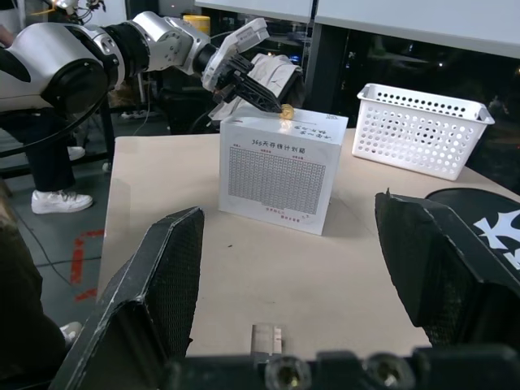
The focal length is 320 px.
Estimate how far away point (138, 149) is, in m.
0.646
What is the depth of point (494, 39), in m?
0.823
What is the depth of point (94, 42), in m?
0.325
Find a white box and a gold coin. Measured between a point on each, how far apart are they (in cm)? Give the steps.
White box: pixel (279, 162), depth ≈ 42.4 cm
Gold coin: pixel (288, 111), depth ≈ 46.0 cm
Offset in the image plane ≈ 7.9 cm
Depth offset = 46.0 - 42.4 = 3.6 cm
Total distance = √(offset in the image plane² + depth offset²) = √(7.9² + 3.6²) = 8.7 cm
